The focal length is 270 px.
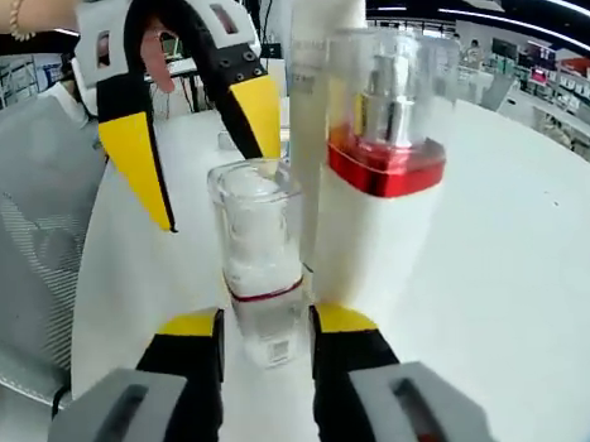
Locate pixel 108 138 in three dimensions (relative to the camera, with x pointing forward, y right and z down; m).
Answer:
(0.082, -0.073, -0.031)

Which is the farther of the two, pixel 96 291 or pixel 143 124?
pixel 96 291

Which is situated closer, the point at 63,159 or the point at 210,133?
the point at 63,159

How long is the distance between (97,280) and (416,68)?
0.26 metres

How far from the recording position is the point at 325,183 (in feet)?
0.32

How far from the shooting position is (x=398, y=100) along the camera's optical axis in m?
0.07

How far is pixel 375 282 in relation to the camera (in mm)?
101

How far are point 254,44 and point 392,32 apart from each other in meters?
0.07

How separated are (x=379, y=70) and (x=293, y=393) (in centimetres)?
15.9

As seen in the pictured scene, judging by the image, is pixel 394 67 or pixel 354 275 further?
pixel 354 275

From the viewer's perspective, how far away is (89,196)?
30.1 cm

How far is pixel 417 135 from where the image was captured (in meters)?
0.07

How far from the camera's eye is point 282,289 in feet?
0.29

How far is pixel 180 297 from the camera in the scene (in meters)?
0.18

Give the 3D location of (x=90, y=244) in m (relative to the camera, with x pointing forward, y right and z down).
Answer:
(0.217, -0.211, 0.031)

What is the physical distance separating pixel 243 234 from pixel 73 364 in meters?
0.17

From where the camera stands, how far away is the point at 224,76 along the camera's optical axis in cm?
9.7
